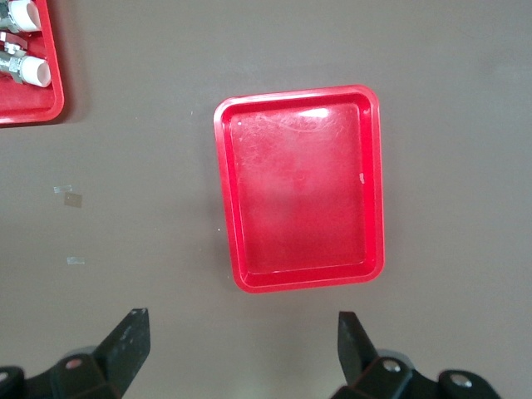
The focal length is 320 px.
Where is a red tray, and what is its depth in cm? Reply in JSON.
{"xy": [300, 151], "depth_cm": 55.1}
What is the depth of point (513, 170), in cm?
56.1
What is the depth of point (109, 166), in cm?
55.2
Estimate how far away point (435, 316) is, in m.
0.612
